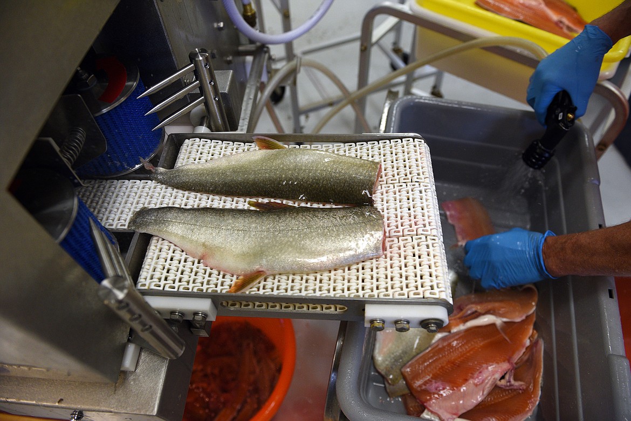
The estimated depth of the blue nitrile glove seen at (569, 71) from the camera is 70.2 centimetres.
Comparing the clear plastic tubing seen at (430, 59) and the pink salmon fillet seen at (492, 308), the smaller distance from the camera belongs to the pink salmon fillet.
The point at (597, 265) appears at a camera distance of 59.5 centimetres.
The camera sees the point at (519, 338) at a depth of 70.6 centimetres.
From the viewpoint of this photo, the point at (272, 215) is 51.5 centimetres away.
A string stretched from the clear plastic tubing seen at (430, 59) to the pink salmon fillet seen at (492, 308) would measure 47.8 centimetres.
From the lens, the point at (419, 163) is about 53.4 centimetres away.
The distance separating the blue nitrile glove seen at (569, 71) and the point at (519, 338) is roughly 42.5 centimetres.
